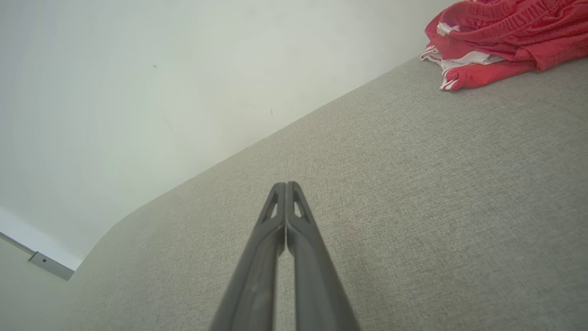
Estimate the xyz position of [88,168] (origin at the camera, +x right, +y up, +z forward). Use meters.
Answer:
(-0.664, 0.041, 0.718)

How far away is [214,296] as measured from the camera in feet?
0.685

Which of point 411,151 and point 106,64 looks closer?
point 411,151

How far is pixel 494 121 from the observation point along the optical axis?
0.655ft

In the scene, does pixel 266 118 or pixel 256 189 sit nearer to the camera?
pixel 256 189

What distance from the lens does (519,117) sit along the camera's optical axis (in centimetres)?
19.0

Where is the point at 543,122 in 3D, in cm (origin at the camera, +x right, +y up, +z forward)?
(20.4, 4.8, 17.5)

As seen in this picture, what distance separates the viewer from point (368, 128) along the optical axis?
28.7 centimetres

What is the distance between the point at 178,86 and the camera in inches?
23.23

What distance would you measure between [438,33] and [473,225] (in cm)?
28.8

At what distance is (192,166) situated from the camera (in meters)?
0.722

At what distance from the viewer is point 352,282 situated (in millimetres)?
162

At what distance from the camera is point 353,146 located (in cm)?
27.4

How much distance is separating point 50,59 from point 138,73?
0.767ft

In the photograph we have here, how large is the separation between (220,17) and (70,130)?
1.843 ft

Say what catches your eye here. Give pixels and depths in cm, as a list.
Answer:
- garment [500, 36]: 22.1 cm

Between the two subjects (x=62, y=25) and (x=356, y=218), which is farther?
(x=62, y=25)

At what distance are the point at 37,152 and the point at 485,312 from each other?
1.090 m
